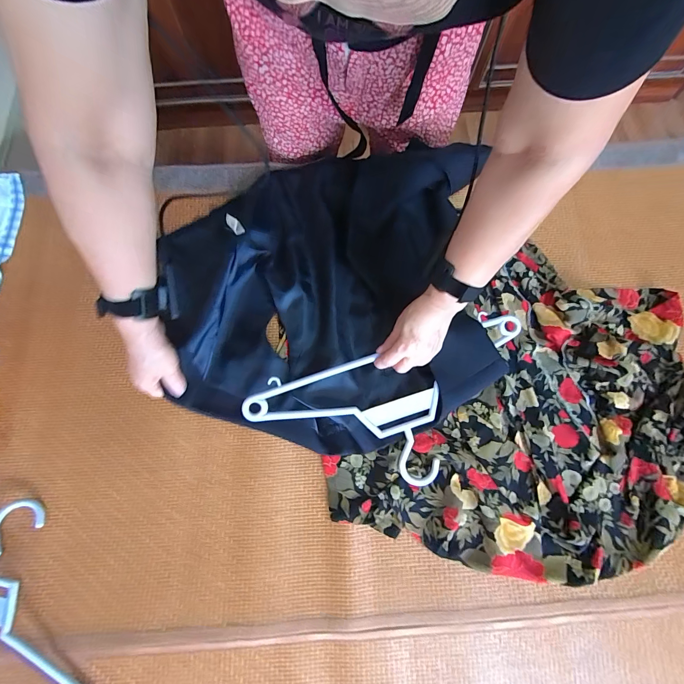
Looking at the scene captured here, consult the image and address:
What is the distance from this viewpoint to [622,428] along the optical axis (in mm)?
467

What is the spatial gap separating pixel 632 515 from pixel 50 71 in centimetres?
78.5

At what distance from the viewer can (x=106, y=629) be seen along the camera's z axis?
0.404m

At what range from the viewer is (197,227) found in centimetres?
54.8

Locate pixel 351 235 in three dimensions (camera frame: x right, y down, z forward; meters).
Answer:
(0.016, -0.179, 0.522)

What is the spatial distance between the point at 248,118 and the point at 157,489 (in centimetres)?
126.2

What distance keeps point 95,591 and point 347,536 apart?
1.129ft

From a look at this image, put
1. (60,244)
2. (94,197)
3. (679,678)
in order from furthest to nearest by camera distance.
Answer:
(60,244) > (679,678) > (94,197)

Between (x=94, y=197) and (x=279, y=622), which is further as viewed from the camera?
(x=279, y=622)

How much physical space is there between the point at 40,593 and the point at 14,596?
0.96 inches

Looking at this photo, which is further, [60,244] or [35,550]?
[60,244]

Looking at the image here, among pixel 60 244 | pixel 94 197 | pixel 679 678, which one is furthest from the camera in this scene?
pixel 60 244

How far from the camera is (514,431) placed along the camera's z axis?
47.1cm

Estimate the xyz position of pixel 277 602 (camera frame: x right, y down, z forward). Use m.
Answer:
(-0.087, 0.348, 0.416)

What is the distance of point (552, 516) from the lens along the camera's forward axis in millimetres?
437

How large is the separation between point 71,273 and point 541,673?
0.902 metres

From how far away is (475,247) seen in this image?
33.8cm

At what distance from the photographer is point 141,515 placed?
0.449m

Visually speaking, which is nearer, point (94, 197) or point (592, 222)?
point (94, 197)

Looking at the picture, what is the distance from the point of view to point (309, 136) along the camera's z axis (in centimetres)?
56.7

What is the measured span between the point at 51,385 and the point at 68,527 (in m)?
0.213

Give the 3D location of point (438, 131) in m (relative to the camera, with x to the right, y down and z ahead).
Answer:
(0.176, -0.383, 0.567)

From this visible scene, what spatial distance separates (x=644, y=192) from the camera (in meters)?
0.578
